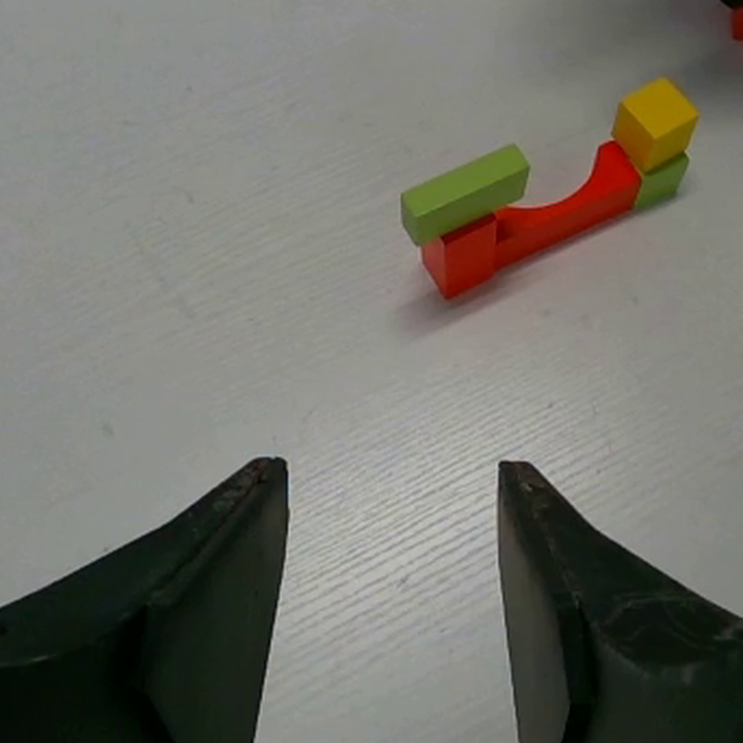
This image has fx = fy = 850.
**Question:** To keep a tool well away from the yellow cube at (657, 120), on which side of the lime-green block at (466, 191) should it wait, left or right in the image?
**Answer:** left

**Question:** If you tore the picture into two strips with a vertical tear separating the yellow cube at (657, 120) from the lime-green block at (466, 191), which strip would the lime-green block at (466, 191) be on, the right or left strip?
**Answer:** left

